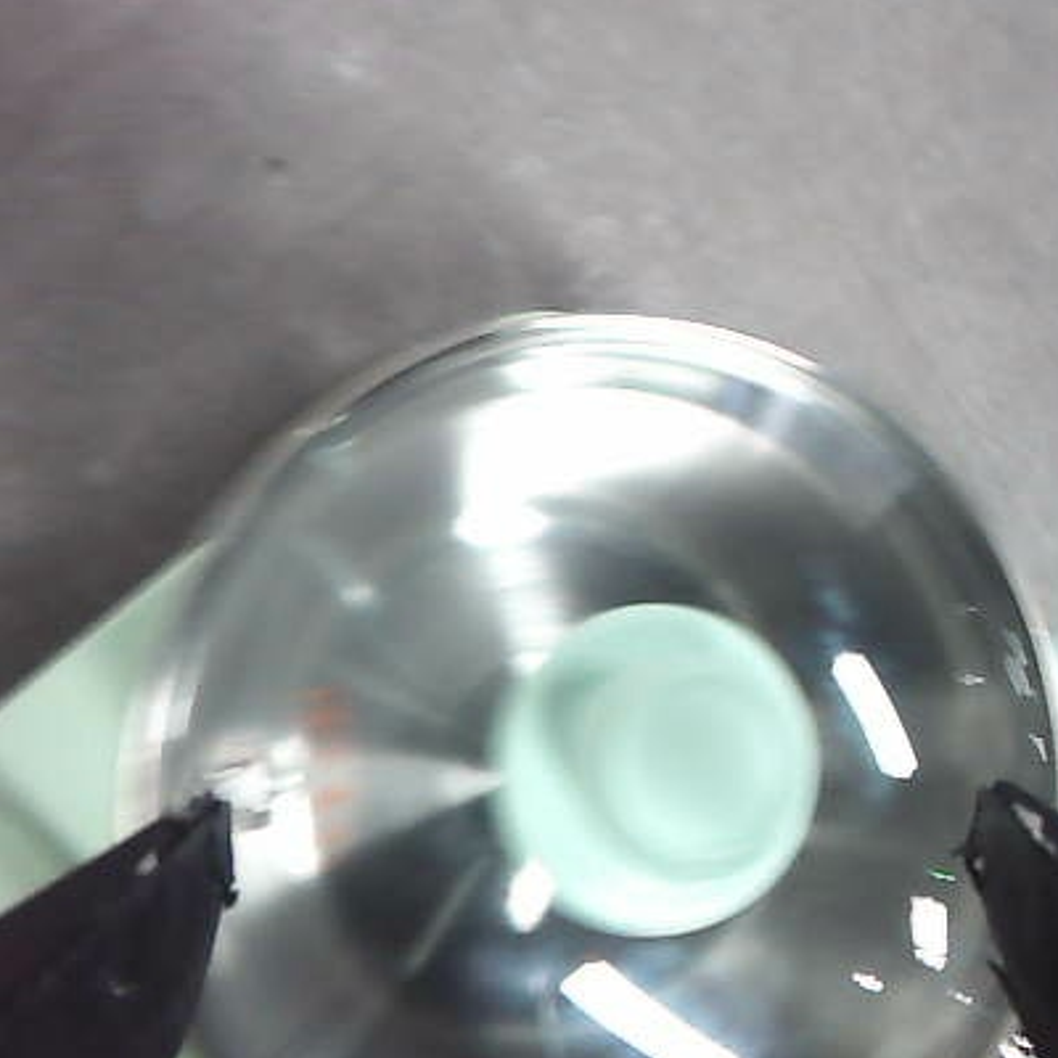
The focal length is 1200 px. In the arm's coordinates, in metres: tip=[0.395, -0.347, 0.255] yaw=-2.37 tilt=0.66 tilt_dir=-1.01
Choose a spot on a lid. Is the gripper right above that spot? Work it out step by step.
Lid: at (599, 675)
Going straight down, the gripper lands at: (557, 844)
Offset right in the image ≈ 0.005 m
Offset up in the image ≈ 0.023 m
Image right, in the arm's axes = (cos(yaw), sin(yaw)) = (cos(-2.37), sin(-2.37)) = (-0.717, -0.697)
Image up, in the arm's axes = (-sin(yaw), cos(yaw)) = (0.697, -0.717)
Move = offset right * image right + offset up * image up = 0.005 * (-0.717, -0.697) + 0.023 * (0.697, -0.717) = (0.012, -0.020) m
Target = tip + move = (0.395, -0.347) + (0.012, -0.020) = (0.407, -0.367) m
Distance to move = sqrt(0.012^2 + (-0.020)^2) = 0.023 m
Lined up (within 0.02 m)? 0.023 >= 0.02, so no
